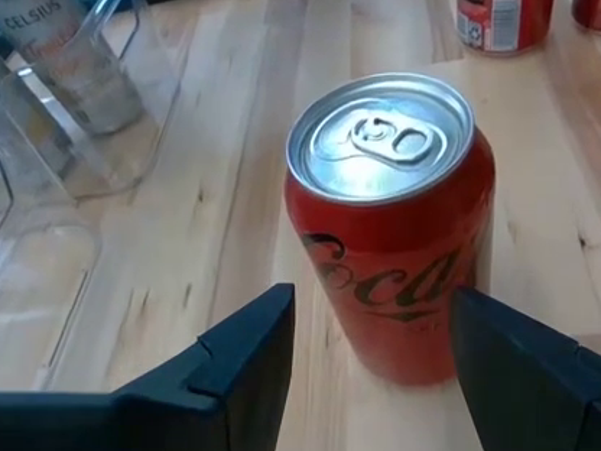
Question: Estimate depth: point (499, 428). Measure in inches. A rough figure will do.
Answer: ~3 in

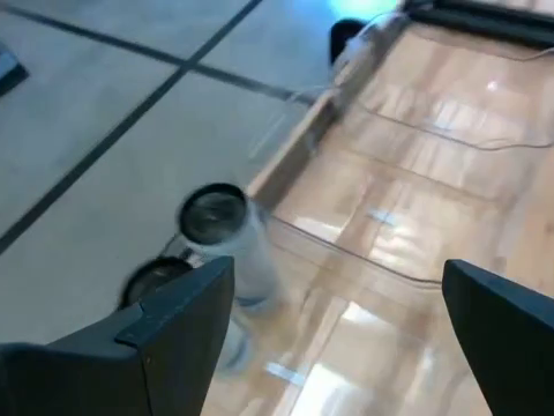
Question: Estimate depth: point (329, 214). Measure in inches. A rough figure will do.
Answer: ~18 in

